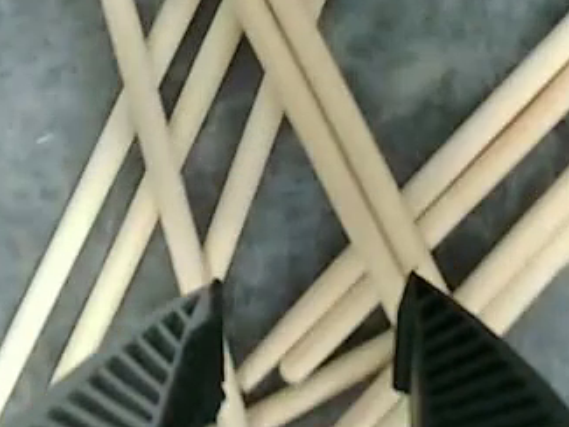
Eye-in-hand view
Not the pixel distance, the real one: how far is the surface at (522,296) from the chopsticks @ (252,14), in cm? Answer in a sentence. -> From the surface at (522,296) to the chopsticks @ (252,14) it is 7 centimetres.
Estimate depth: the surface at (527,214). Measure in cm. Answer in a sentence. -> Looking through the camera, the surface at (527,214) is about 14 centimetres away.
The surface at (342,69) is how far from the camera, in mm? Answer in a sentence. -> Relative to the camera, the surface at (342,69) sits at a depth of 145 millimetres.
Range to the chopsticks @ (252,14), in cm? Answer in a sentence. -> Measured from the camera, the chopsticks @ (252,14) is 13 centimetres away.
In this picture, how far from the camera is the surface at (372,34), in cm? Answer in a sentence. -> In camera coordinates, the surface at (372,34) has a depth of 14 centimetres.
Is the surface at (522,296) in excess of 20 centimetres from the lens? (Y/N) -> N
